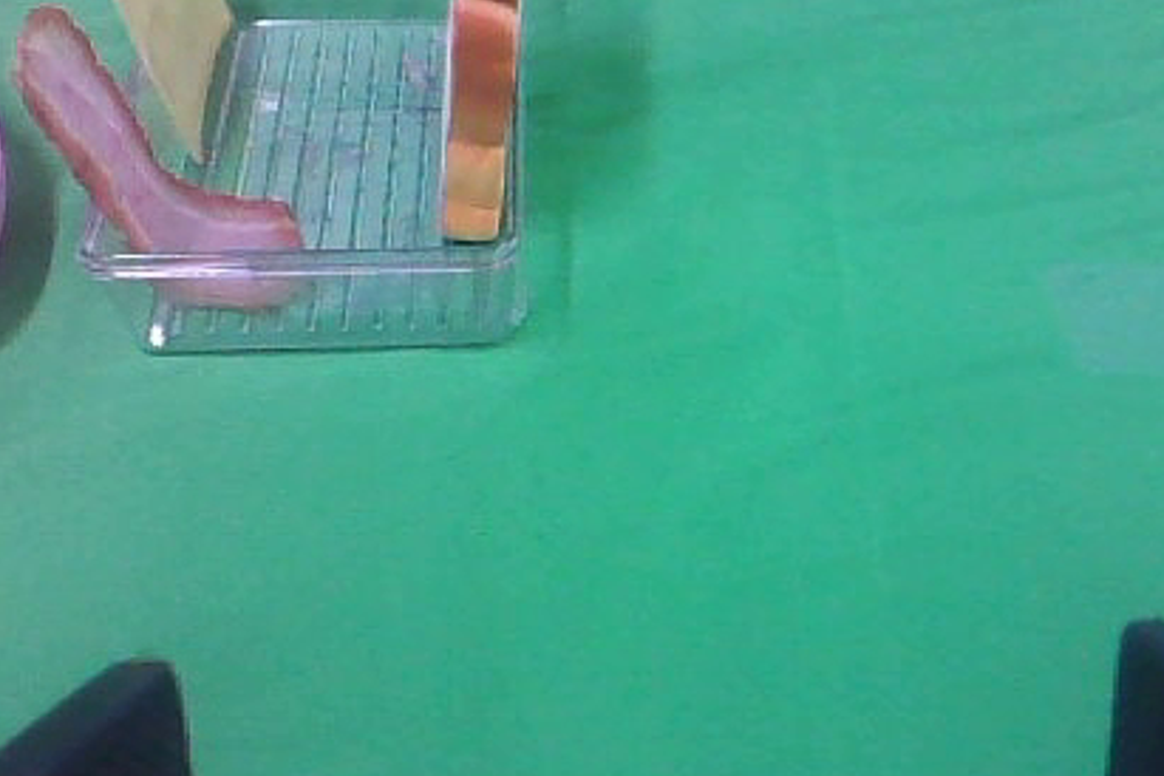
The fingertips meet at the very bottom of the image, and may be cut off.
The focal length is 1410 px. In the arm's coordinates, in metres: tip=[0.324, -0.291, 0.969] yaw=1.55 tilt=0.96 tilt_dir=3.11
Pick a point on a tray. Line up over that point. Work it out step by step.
Tray: at (332, 295)
Where the gripper would land: below the picture
Error right in the picture ≈ -0.082 m
Error up in the picture ≈ 0.229 m
Picture right, in the arm's axes = (cos(yaw), sin(yaw)) = (cos(1.55), sin(1.55)) = (0.021, 1.000)
Picture up, in the arm's axes = (-sin(yaw), cos(yaw)) = (-1.000, 0.021)
Move = error right × picture right + error up × picture up = -0.082 × (0.021, 1.000) + 0.229 × (-1.000, 0.021) = (-0.231, -0.077) m
Target = tip + move = (0.324, -0.291) + (-0.231, -0.077) = (0.093, -0.368) m
Length of the move = √((-0.231)² + (-0.077)²) = 0.243 m
Lined up already (within 0.02 m)? 0.243 ≥ 0.02, so no
